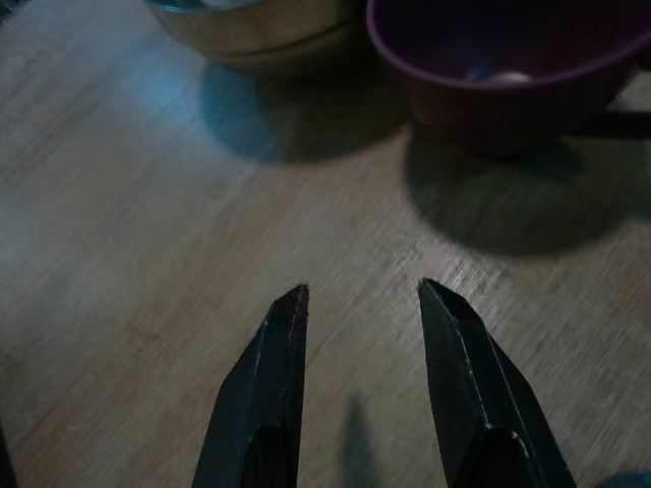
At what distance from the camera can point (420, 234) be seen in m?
0.171

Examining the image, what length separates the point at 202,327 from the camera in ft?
0.608

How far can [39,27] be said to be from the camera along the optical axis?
393mm

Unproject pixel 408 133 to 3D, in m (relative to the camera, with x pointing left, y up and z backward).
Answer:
(-0.037, 0.051, -0.195)

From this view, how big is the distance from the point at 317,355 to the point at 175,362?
0.219 feet

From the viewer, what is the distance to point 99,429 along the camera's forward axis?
7.09 inches

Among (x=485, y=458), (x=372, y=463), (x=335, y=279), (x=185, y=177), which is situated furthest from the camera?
(x=185, y=177)

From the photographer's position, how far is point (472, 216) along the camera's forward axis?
0.168m

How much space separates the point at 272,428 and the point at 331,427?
0.308 feet

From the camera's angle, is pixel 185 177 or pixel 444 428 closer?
pixel 444 428

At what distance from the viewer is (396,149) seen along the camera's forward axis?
193mm

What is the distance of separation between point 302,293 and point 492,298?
84 millimetres

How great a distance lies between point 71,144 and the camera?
28.6 cm

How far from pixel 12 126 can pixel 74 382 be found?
24.4 cm

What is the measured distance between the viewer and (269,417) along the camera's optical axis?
0.065 m

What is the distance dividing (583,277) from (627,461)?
0.057 m

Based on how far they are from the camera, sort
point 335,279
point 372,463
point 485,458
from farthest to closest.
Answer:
point 335,279 → point 372,463 → point 485,458

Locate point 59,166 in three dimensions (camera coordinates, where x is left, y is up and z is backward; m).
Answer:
(0.183, 0.052, -0.279)

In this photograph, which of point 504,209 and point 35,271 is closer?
point 504,209

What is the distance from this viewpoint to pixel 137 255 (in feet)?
0.713

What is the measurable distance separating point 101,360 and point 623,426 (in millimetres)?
210

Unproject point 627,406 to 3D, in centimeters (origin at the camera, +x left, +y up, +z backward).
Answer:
(-9.1, -5.0, -12.6)
